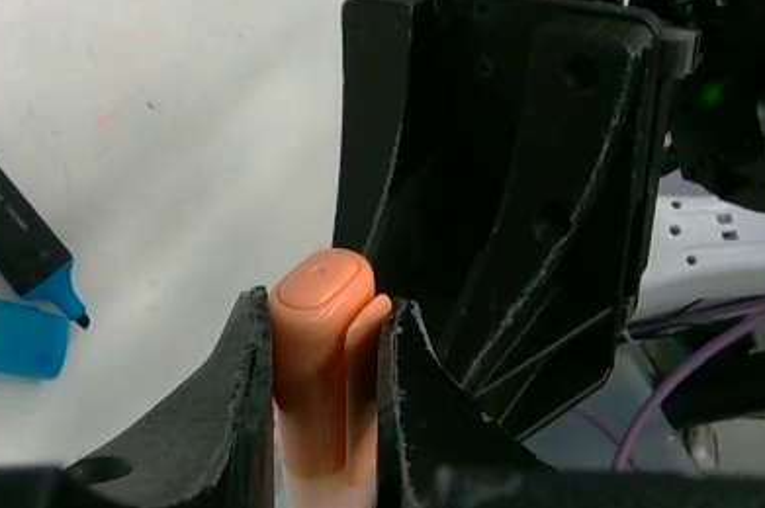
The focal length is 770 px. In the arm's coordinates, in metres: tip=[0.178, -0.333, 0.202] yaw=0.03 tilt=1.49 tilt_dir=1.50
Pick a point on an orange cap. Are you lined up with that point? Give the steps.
Orange cap: pixel (329, 315)
Spot straight below the gripper: (349, 309)
Error right in the image ≈ -0.015 m
Error up in the image ≈ -0.010 m
Image right, in the arm's axes = (cos(yaw), sin(yaw)) = (cos(0.03), sin(0.03)) = (1.000, 0.030)
Image up, in the arm's axes = (-sin(yaw), cos(yaw)) = (-0.030, 1.000)
Move = error right * image right + error up * image up = -0.015 * (1.000, 0.030) + (-0.010) * (-0.030, 1.000) = (-0.015, -0.010) m
Target = tip + move = (0.178, -0.333) + (-0.015, -0.010) = (0.163, -0.343) m
Distance to move = sqrt((-0.015)^2 + (-0.010)^2) = 0.018 m
Lined up (within 0.02 m)? 0.018 < 0.02, so yes
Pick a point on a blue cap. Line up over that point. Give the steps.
Blue cap: pixel (20, 338)
Spot straight below the gripper: (349, 309)
Error right in the image ≈ 0.021 m (as if seen from straight overhead; perspective puts the point's pixel left of the landing spot)
Error up in the image ≈ 0.050 m (as if seen from straight overhead; perspective puts the point's pixel below the landing spot)
Image right, in the arm's axes = (cos(yaw), sin(yaw)) = (cos(0.03), sin(0.03)) = (1.000, 0.030)
Image up, in the arm's axes = (-sin(yaw), cos(yaw)) = (-0.030, 1.000)
Move = error right * image right + error up * image up = 0.021 * (1.000, 0.030) + 0.050 * (-0.030, 1.000) = (0.019, 0.051) m
Target = tip + move = (0.178, -0.333) + (0.019, 0.051) = (0.197, -0.282) m
Distance to move = sqrt(0.019^2 + 0.051^2) = 0.054 m
Lined up to begin with (within 0.02 m)? 0.054 >= 0.02, so no
